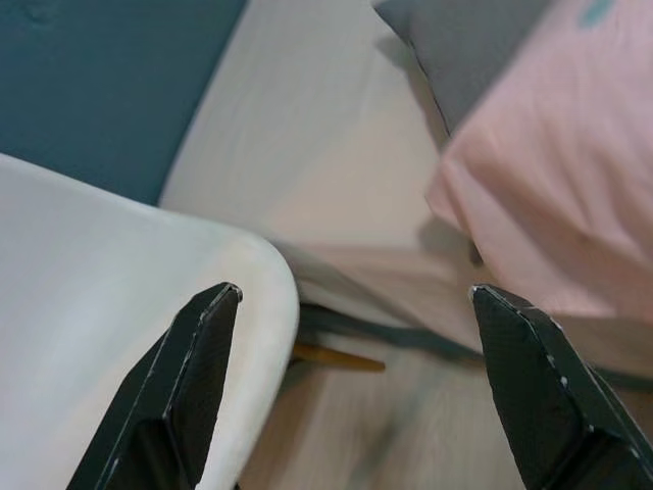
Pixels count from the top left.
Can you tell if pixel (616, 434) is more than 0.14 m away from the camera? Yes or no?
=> no
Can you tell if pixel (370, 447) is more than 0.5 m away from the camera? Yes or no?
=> yes
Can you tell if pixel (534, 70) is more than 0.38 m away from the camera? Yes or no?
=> no
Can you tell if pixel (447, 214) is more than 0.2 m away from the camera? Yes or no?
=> yes
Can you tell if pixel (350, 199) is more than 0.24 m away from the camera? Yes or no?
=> yes
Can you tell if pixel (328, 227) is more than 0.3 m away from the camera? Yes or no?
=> yes
